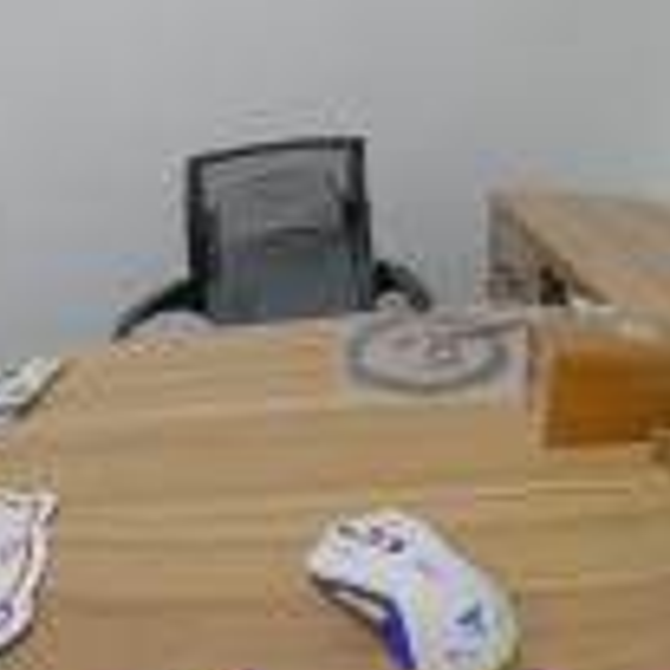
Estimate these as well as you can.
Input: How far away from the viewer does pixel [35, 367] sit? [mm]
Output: 627 mm
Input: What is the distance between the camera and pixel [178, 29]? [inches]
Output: 58.2 in
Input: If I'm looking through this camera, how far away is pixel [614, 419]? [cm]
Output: 37.1 cm
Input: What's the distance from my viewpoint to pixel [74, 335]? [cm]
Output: 187.8 cm
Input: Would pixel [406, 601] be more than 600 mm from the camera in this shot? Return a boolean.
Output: false
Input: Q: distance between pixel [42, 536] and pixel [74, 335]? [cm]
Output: 169.9 cm
